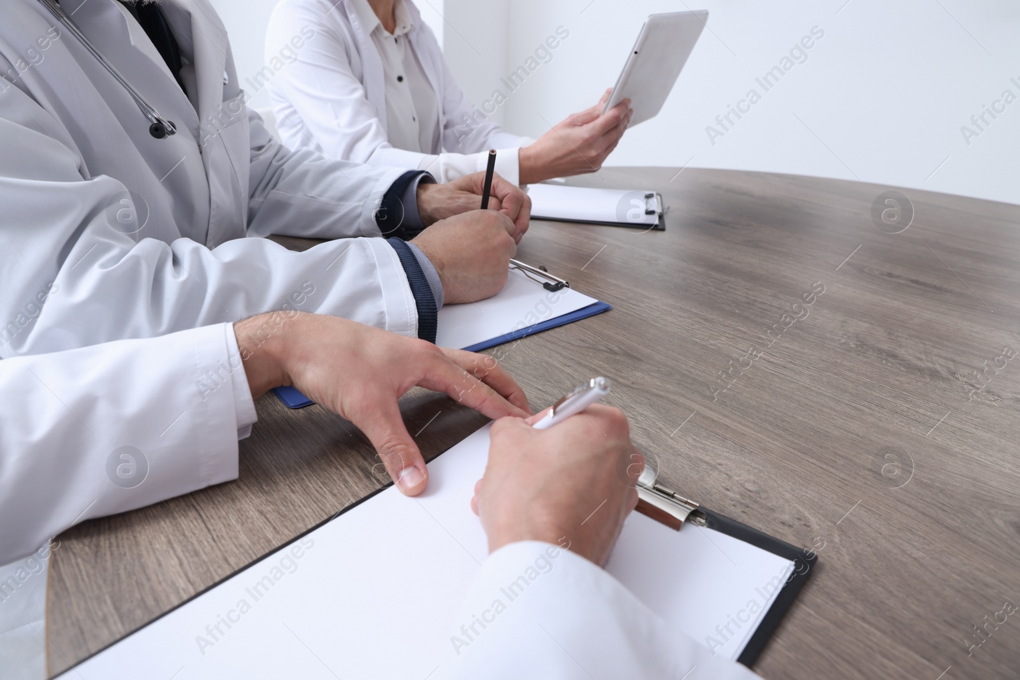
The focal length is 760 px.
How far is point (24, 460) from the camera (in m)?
0.474
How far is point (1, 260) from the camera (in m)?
0.574
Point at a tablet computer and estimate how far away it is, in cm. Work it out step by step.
Location: (657, 62)
Endpoints: (630, 127), (688, 12)
Size in pixels = sqrt((688 - 630)^2 + (127 - 12)^2) = 129 px
Actual size: about 18.3 cm
Depth = focal length * actual size / size in pixels = 760 * 18.3 / 129 = 107.8 cm
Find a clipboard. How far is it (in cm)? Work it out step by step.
Location: (598, 206)
Endpoints: (528, 195), (665, 212)
Size in pixels = sqrt((665 - 528)^2 + (212 - 195)^2) = 138 px
Actual size: about 20.5 cm
Depth = focal length * actual size / size in pixels = 760 * 20.5 / 138 = 112.9 cm
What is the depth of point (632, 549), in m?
0.475
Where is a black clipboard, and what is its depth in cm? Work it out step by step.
Location: (786, 588)
Endpoints: (754, 664), (756, 529)
Size in pixels = sqrt((756 - 754)^2 + (664 - 529)^2) = 135 px
Actual size: about 8.2 cm
Depth = focal length * actual size / size in pixels = 760 * 8.2 / 135 = 46.2 cm
